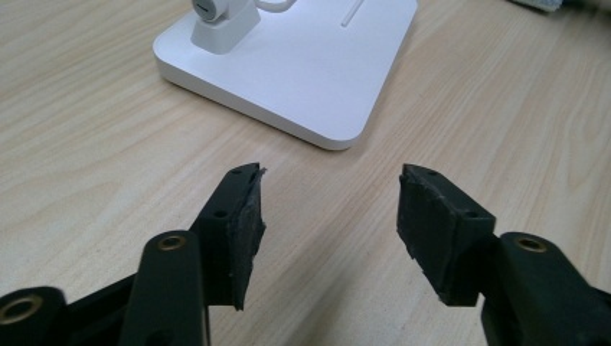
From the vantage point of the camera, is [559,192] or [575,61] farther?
[575,61]

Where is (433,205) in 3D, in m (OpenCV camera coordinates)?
(0.033, 0.008, 0.082)

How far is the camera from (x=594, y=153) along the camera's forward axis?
191mm

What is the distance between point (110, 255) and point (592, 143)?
274mm

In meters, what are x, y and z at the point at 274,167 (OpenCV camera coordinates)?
(-0.015, -0.003, 0.156)

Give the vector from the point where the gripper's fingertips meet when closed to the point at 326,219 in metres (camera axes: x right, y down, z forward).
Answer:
(0.000, 0.014, 0.031)

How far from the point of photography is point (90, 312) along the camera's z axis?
0.200ft

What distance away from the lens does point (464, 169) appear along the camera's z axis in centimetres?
17.1

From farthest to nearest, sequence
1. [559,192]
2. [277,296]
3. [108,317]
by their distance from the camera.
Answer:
[559,192] > [277,296] > [108,317]

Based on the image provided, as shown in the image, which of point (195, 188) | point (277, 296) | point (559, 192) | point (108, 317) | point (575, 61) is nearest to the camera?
point (108, 317)

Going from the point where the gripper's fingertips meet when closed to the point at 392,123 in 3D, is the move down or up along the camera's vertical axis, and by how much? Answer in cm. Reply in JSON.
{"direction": "up", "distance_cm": 3.7}

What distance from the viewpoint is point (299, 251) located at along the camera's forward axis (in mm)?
135

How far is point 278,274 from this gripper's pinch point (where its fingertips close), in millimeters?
43

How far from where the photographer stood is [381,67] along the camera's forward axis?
189mm

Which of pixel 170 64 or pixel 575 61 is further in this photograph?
pixel 575 61

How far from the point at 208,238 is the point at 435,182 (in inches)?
2.42

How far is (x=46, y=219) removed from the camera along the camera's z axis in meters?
0.13

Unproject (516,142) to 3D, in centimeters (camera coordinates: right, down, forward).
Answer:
(12.7, -1.9, 18.7)

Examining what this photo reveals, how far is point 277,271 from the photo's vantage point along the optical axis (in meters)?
0.13

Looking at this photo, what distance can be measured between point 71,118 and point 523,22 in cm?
34.2

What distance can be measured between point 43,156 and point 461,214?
17.3 cm

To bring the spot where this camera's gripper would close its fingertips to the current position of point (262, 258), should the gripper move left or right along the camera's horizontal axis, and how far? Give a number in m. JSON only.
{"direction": "left", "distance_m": 0.027}

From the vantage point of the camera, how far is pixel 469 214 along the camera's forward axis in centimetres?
7.3

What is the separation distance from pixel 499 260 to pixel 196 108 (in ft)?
0.50

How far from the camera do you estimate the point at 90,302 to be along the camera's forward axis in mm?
61

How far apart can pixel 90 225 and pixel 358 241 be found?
11.4 centimetres

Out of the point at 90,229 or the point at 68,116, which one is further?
the point at 68,116
